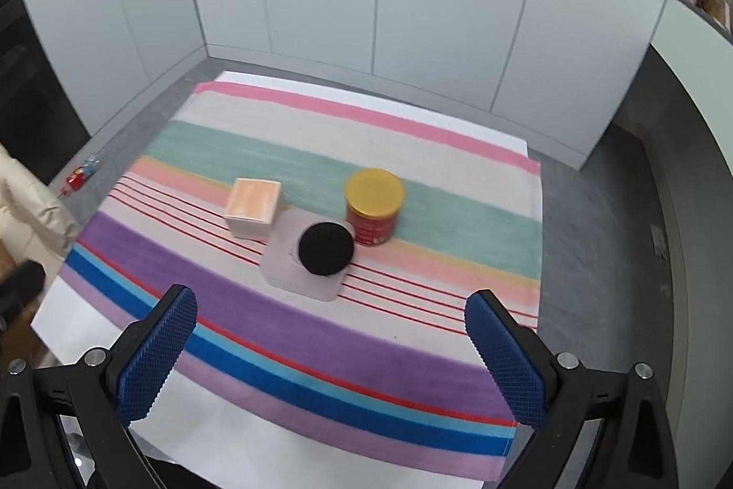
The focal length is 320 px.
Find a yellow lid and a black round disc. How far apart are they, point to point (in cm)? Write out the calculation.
Yellow lid: pixel (373, 207), depth ~ 29.3 cm
Black round disc: pixel (326, 249), depth ~ 29.4 cm
Offset across the image ~ 5.8 cm
Depth offset = 29.4 - 29.3 = 0.1 cm
Total distance = sqrt(offset across the image**2 + depth offset**2) = sqrt(5.8**2 + 0.1**2) = 5.8 cm
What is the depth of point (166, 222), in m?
0.36
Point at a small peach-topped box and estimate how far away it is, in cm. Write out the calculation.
Pixel: (254, 207)
Edges: (248, 239), (257, 179)
Size in pixels = sqrt((257 - 248)**2 + (239 - 179)**2) = 61 px
Real size ~ 6.4 cm
Distance = focal length * real size / size in pixels = 320 * 6.4 / 61 = 33.6 cm
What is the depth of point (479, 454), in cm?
19.8
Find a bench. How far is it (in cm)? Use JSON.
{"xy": [275, 459], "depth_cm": 20.8}
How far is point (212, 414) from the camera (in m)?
0.23
